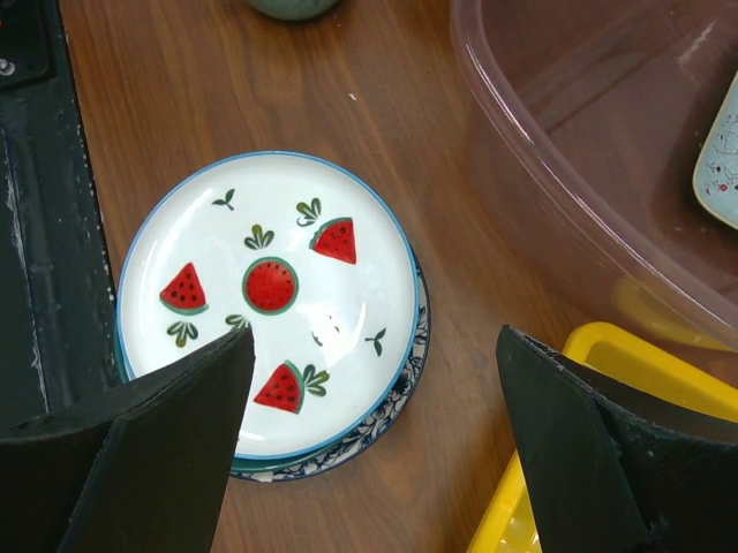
**Question:** Distance between end-effector fingertips and the plate at x=275, y=242? Answer in a sentence.
**Answer:** The plate at x=275, y=242 sits 0.189 metres from the gripper's fingertips.

**Question:** Determine the axial distance between the fingertips and the yellow tray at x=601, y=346. Answer in a sentence.
**Answer:** The axial distance from the jaws to the yellow tray is 0.066 metres.

**Question:** left shift needed to align gripper with the yellow tray? Yes or no?
**Answer:** no

